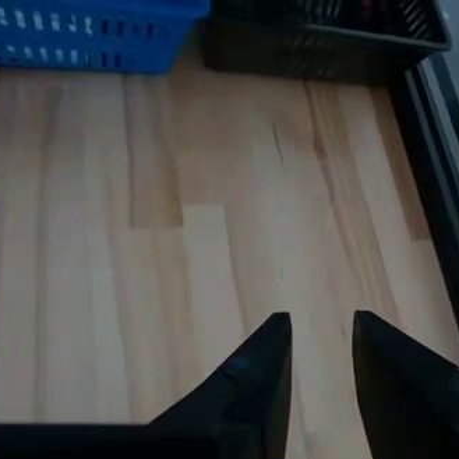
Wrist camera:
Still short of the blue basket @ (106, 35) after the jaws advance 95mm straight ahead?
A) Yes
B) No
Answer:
A)
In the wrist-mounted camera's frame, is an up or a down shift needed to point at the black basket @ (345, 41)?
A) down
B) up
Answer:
B)
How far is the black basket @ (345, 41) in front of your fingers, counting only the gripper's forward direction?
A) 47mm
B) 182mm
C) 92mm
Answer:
B)
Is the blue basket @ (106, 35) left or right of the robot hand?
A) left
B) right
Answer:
A)
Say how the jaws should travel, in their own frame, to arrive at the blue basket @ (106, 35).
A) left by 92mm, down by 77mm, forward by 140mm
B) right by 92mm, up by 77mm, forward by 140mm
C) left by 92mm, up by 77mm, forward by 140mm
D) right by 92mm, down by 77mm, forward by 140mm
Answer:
C)
